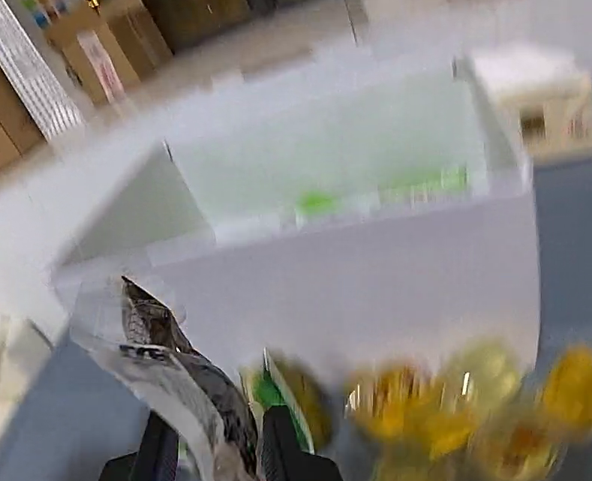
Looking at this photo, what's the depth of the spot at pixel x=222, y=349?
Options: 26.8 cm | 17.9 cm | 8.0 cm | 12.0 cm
26.8 cm
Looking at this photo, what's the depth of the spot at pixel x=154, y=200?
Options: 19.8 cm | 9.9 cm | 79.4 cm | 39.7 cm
39.7 cm
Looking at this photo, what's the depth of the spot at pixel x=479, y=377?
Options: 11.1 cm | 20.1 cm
20.1 cm
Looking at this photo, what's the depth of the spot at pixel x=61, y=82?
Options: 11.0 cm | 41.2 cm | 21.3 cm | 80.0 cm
80.0 cm
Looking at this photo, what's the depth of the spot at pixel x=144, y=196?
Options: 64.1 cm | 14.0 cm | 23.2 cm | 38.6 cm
38.6 cm
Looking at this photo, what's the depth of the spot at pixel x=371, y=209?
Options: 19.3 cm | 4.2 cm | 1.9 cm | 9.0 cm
19.3 cm
